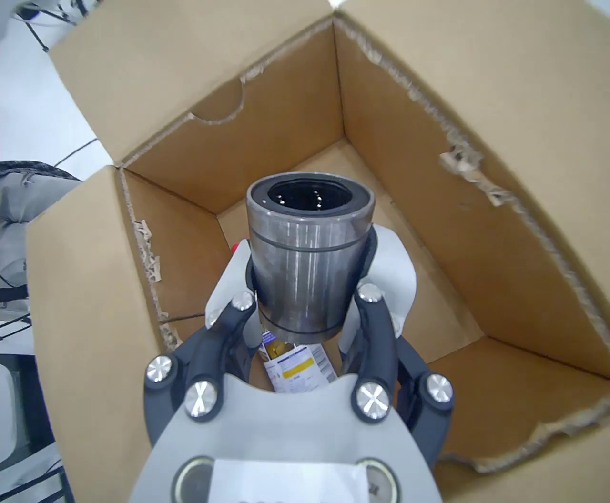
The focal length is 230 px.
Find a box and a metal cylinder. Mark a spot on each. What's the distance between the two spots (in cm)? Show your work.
Box: pixel (471, 114), depth ≈ 12.2 cm
Metal cylinder: pixel (308, 222), depth ≈ 7.7 cm
Gap in the image plane ≈ 11.7 cm
Depth gap = 12.2 − 7.7 = 4.5 cm
Straight-line distance = √(gap in the image plane² + depth gap²) = √(11.7² + 4.5²) = 12.5 cm
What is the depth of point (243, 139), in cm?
23.6
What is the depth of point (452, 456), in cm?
11.7
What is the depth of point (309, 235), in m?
0.079
